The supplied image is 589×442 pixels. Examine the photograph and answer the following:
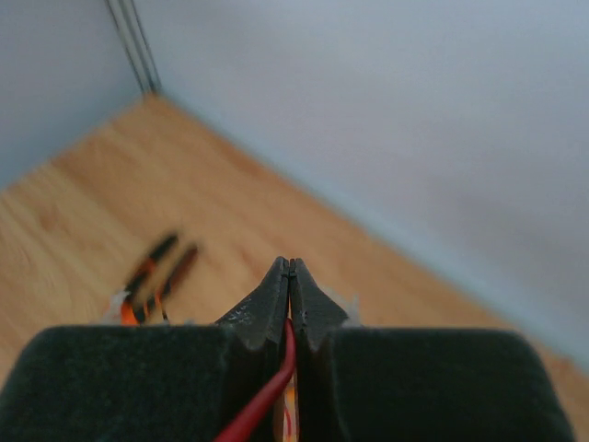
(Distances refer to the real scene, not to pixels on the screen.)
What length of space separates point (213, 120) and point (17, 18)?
0.960 ft

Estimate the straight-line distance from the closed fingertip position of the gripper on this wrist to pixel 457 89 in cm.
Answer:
25.7

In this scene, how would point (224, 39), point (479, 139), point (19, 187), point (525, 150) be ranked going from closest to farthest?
point (525, 150) → point (479, 139) → point (224, 39) → point (19, 187)

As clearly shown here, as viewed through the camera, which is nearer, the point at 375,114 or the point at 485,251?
the point at 375,114

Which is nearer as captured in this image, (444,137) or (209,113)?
(444,137)

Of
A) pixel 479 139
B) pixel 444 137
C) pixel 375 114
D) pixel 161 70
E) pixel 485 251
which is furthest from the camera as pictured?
pixel 161 70

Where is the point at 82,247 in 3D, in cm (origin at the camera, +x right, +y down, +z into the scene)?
(-28.9, 3.9, 49.0)

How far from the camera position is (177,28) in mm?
526

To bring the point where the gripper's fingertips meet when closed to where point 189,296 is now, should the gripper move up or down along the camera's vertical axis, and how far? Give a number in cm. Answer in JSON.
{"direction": "down", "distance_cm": 7.9}

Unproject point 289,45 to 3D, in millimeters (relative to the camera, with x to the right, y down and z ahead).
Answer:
(-3, -196, 403)

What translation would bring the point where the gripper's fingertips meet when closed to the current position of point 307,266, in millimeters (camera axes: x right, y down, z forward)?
(28, 44, 327)

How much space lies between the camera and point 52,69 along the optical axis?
551 millimetres

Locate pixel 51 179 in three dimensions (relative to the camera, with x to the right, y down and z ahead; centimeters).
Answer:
(-37.6, -6.2, 55.3)

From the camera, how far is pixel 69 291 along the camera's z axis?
456mm

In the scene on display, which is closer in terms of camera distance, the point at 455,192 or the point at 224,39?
the point at 455,192

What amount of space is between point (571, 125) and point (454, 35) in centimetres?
11.3

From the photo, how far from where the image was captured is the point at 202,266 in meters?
0.47

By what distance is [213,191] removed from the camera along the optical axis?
0.54 meters

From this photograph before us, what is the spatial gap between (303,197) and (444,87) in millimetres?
263

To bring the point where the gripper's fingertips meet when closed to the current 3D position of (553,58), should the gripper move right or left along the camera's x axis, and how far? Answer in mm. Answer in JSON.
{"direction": "right", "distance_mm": 191}

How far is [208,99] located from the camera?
0.60 metres

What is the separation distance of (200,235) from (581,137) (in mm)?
427

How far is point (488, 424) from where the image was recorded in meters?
0.03

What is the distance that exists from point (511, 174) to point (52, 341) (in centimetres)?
37.8

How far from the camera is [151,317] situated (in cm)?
43.8

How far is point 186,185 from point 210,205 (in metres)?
0.06

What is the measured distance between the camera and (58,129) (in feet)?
1.98
